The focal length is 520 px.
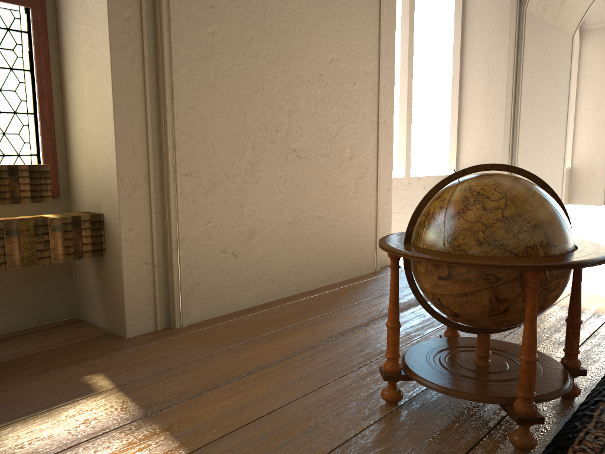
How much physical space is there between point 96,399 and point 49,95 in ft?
8.97

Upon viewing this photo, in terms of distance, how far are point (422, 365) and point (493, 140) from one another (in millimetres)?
7892

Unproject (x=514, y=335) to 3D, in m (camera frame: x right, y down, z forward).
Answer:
(1.78, 0.82, 4.39)

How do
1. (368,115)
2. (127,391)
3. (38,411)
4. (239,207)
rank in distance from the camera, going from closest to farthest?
1. (38,411)
2. (127,391)
3. (239,207)
4. (368,115)

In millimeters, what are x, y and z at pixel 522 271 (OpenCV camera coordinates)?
(1111, 169, 2644)

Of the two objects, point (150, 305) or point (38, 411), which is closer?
point (38, 411)

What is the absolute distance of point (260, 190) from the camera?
5.21 metres

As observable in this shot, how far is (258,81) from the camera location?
505 centimetres

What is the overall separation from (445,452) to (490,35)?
9103 mm

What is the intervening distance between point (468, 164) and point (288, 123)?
6.06 m

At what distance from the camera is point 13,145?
14.4 feet

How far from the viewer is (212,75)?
4.64 m

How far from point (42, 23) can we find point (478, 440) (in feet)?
15.0

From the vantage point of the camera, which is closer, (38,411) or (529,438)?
(529,438)

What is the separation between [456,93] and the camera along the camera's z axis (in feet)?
33.8

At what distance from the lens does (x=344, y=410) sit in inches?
122

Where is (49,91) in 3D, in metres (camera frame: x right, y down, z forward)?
(-2.19, -1.26, 4.54)

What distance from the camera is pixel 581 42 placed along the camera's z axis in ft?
51.8

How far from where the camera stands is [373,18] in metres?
6.31

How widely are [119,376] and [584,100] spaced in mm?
16553

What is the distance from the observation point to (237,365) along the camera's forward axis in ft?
12.4

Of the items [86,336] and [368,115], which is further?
[368,115]

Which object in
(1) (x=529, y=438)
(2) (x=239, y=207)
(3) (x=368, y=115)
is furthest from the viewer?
(3) (x=368, y=115)
